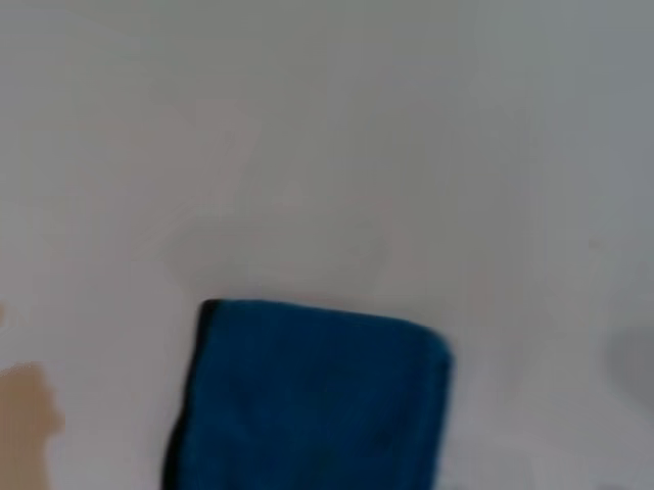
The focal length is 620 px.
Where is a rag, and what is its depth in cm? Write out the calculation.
Position in the image: (312, 392)
Opposite edges: (185, 395), (448, 395)
Apparent size = 448 − 185 = 263 px
Actual size ≈ 11.9 cm
Depth = focal length × actual size ÷ apparent size = 620 × 11.9 ÷ 263 = 28.1 cm
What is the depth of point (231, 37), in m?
0.391
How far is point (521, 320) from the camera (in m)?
0.279
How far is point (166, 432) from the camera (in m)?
0.283
